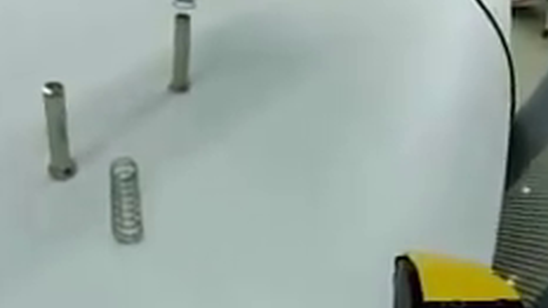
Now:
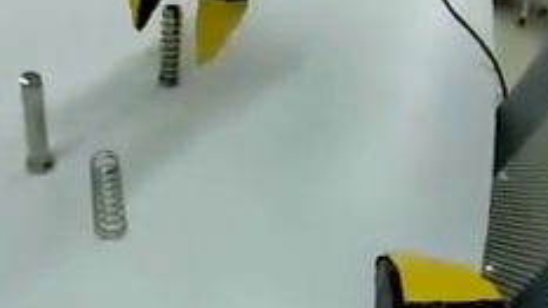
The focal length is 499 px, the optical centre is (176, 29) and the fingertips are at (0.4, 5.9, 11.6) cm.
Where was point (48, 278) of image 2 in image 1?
[66, 279]
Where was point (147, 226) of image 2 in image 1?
[164, 231]
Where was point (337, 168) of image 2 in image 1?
[350, 173]
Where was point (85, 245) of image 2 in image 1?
[105, 249]
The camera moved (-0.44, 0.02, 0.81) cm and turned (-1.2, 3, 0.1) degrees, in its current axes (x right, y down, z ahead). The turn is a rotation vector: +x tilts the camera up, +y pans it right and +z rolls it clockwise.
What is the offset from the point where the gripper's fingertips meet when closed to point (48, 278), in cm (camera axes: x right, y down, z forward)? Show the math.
Match in image 1: (66, 279)
Lens distortion: too large to triangulate
Depth by eye ≈ 19.9 cm
Right of the camera ≈ -5.8 cm
Down from the camera ≈ 11.2 cm
From the fingertips = (right, down, depth) - fingertips = (-5.8, 11.2, 19.9) - (0.4, 5.9, 11.6) = (-6.2, 5.3, 8.3) cm
Would the fingertips close on that exact spot? no
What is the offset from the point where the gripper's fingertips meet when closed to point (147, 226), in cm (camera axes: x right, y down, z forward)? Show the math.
Match in image 1: (164, 231)
Lens distortion: too large to triangulate
Depth by eye ≈ 23.4 cm
Right of the camera ≈ -1.4 cm
Down from the camera ≈ 9.7 cm
From the fingertips = (right, down, depth) - fingertips = (-1.4, 9.7, 23.4) - (0.4, 5.9, 11.6) = (-1.8, 3.8, 11.8) cm
Would the fingertips close on that exact spot? no
